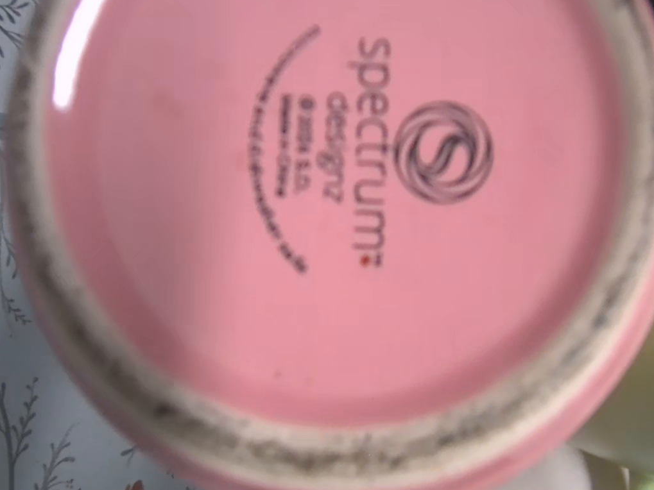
Is it more than 10 centimeters from the camera to the point at column 116, row 244?
Answer: No.
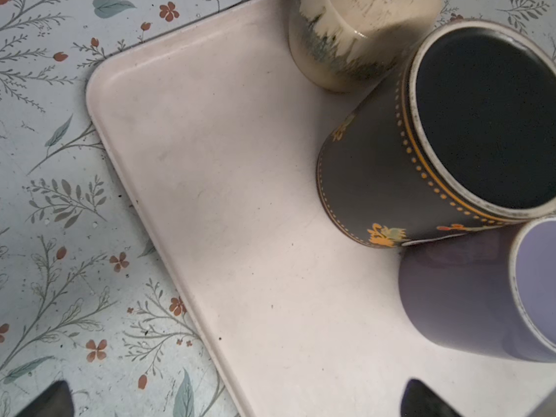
Is it more than 35 centimeters from the camera to the tray seen at column 224, row 144?
Answer: No.
